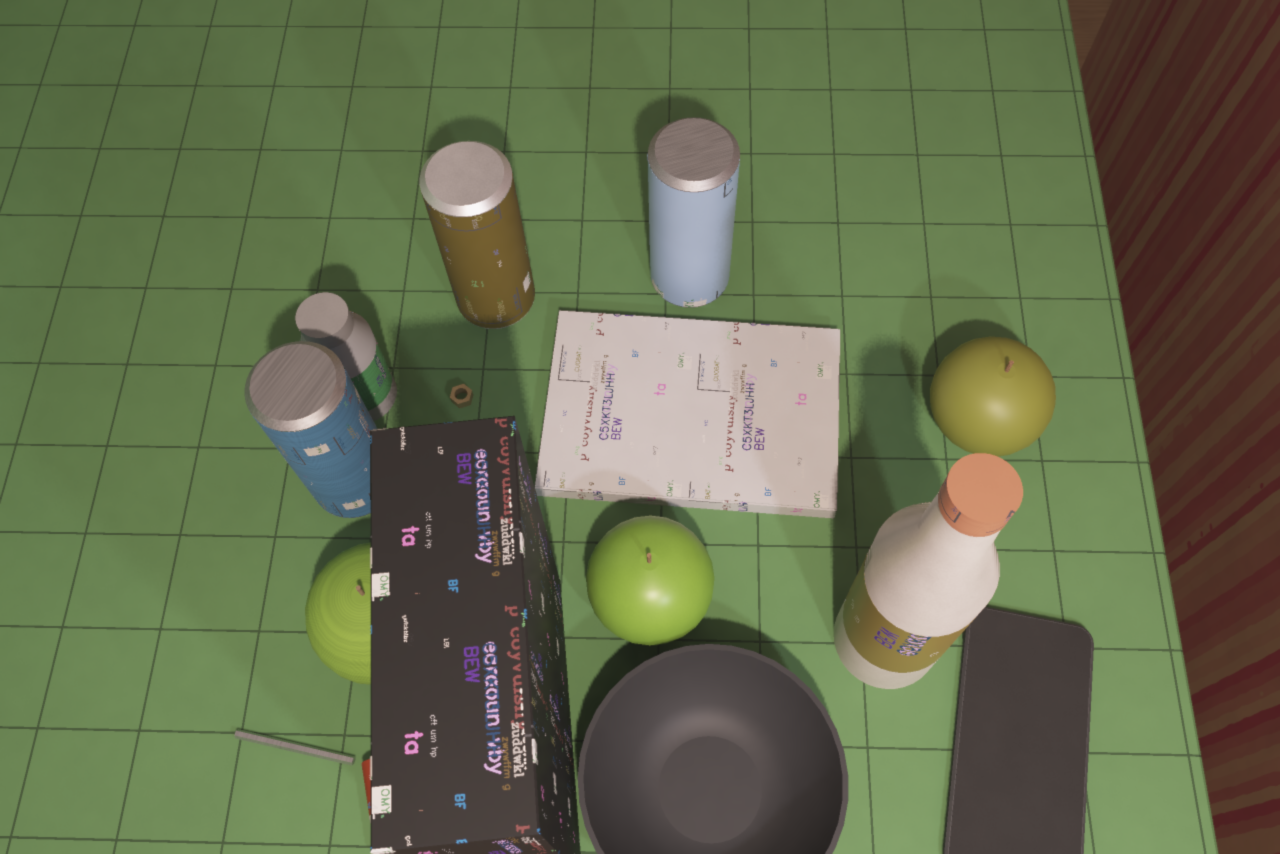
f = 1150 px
Question: What is the depth separation between the box at (465, 649) and the bottle at (351, 347), the farther of the two?
Answer: Roughly 0.231 m.

Question: Length of the straight line joining point (1259, 690) and the bottle at (351, 347)?
Answer: Roughly 0.796 m.

Question: More than 0.9 m between the camera and the bowl at (712, 760)?
Answer: No.

Question: Is the camera more than 1 m away from point (1051, 843)?
Answer: No.

